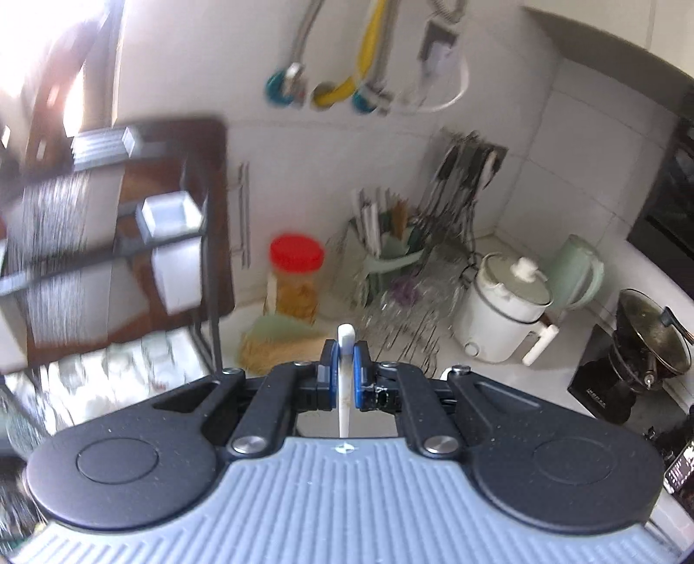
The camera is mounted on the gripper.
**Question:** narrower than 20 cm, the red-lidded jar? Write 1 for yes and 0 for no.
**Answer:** 1

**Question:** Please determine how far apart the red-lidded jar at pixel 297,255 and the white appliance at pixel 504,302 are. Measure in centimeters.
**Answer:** Around 38.6 cm.

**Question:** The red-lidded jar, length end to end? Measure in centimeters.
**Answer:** Best guess, 14.4 cm.

